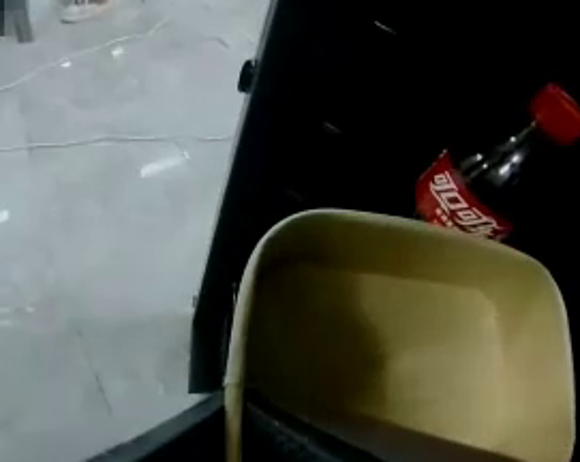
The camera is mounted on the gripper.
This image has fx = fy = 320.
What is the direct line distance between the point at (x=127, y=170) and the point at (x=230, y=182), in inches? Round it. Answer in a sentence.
The actual distance between the point at (x=127, y=170) and the point at (x=230, y=182) is close to 26 in.
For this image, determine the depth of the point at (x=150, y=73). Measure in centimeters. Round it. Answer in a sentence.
The point at (x=150, y=73) is at a depth of 103 cm.
